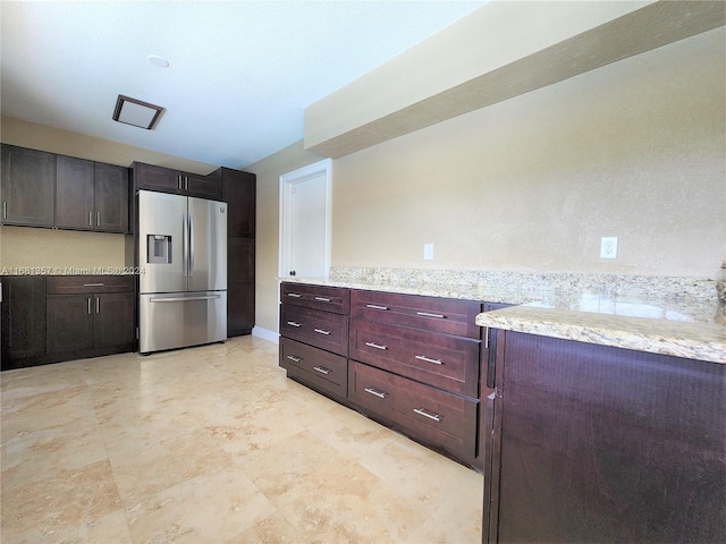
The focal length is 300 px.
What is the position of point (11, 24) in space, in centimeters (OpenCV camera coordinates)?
(-224, -158, 190)

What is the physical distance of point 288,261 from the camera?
3.96m

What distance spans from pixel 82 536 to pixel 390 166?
2.78 metres

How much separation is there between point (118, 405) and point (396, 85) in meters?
3.09

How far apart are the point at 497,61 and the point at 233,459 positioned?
260 centimetres

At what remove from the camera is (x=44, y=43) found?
206 centimetres

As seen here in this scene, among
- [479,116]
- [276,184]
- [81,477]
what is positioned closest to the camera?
[81,477]

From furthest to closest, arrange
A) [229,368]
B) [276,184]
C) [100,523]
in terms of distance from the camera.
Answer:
[276,184] > [229,368] > [100,523]

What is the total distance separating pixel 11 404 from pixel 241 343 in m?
2.01

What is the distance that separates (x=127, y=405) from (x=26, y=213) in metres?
2.44

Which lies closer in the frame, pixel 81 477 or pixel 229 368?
pixel 81 477

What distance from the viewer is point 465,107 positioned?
2.03 meters

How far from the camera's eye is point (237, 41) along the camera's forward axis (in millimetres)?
2025

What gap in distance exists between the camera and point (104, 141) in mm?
3674

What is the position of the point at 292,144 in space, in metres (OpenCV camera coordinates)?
(-0.89, -1.61, 3.76)

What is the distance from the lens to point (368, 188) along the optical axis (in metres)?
2.81

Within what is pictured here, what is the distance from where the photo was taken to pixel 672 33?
1.36m

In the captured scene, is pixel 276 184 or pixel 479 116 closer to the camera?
pixel 479 116

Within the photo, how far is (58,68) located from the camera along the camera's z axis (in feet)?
7.64

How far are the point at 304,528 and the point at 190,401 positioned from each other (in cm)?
153

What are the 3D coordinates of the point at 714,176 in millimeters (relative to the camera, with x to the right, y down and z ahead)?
(1574, -430, 1338)

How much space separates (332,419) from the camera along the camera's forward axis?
207 cm

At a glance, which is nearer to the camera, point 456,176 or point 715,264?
point 715,264
